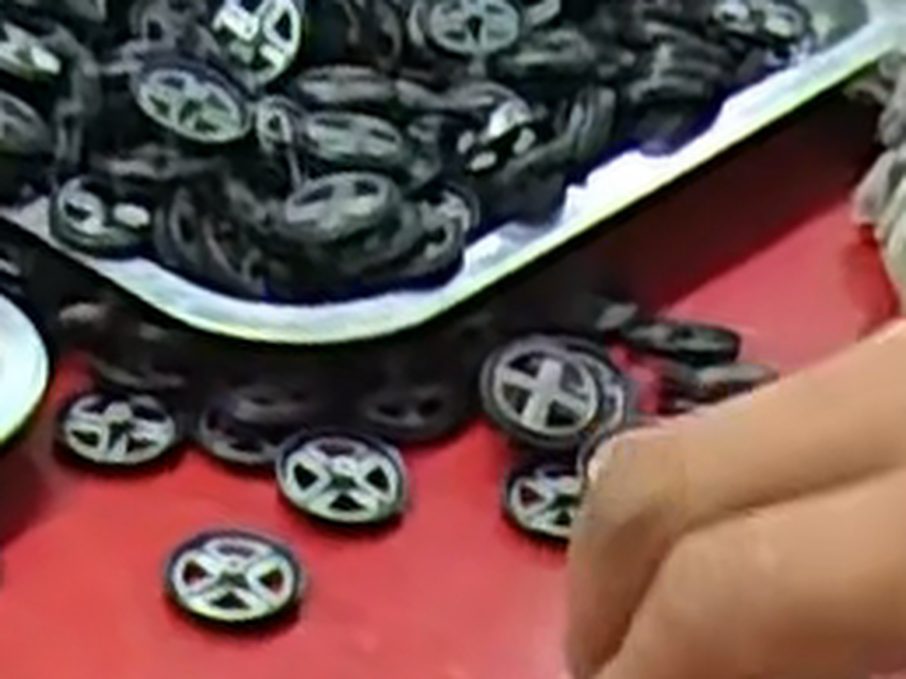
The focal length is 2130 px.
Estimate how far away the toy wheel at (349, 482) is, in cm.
44.9
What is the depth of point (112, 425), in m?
0.448
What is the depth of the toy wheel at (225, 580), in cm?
42.0
